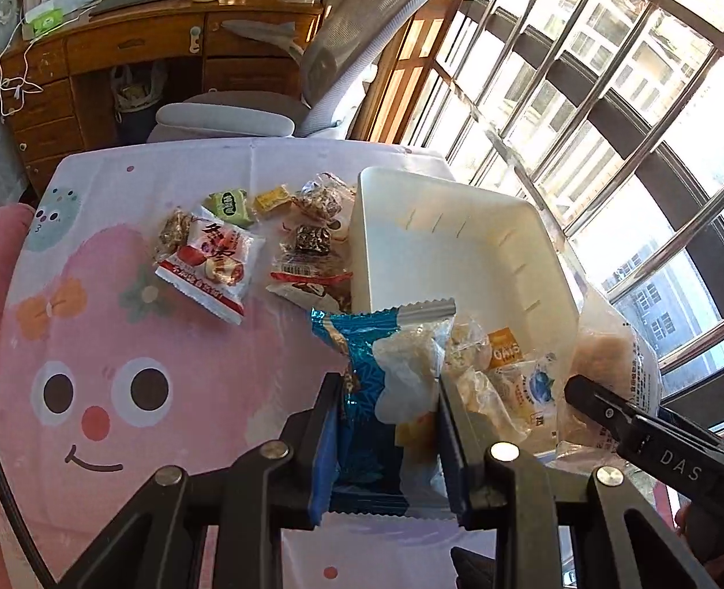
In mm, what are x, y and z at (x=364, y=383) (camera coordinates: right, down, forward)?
(1, 26, 102)

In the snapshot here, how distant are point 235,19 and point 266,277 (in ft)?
2.954

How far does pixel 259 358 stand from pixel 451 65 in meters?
0.761

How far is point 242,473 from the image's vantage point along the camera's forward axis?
0.066 meters

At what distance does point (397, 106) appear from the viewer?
0.873 m

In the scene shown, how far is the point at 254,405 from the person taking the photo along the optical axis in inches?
12.03

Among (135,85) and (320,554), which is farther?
(135,85)

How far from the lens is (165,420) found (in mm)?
275

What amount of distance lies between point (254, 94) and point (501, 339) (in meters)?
0.946

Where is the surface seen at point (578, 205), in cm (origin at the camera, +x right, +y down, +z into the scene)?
(31.4, -13.2, 43.8)

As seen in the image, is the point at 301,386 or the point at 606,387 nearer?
the point at 606,387

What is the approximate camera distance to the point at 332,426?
0.092 meters

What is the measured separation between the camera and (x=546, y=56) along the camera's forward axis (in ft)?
1.426

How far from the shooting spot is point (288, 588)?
22.3 cm

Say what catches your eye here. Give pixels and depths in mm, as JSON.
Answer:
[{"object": "wooden desk", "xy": [143, 54], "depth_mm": 746}, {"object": "pink cartoon tablecloth", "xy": [97, 343], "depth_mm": 289}, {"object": "white plastic bin", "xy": [443, 245], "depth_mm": 462}, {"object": "red-and-white packet", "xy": [213, 262], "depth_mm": 316}, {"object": "grey office chair", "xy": [328, 48], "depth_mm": 722}, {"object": "blue snack packet", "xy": [368, 383], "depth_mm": 102}]

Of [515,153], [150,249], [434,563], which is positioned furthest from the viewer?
[515,153]

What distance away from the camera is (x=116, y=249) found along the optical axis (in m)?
0.347

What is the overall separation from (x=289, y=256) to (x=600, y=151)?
444 millimetres
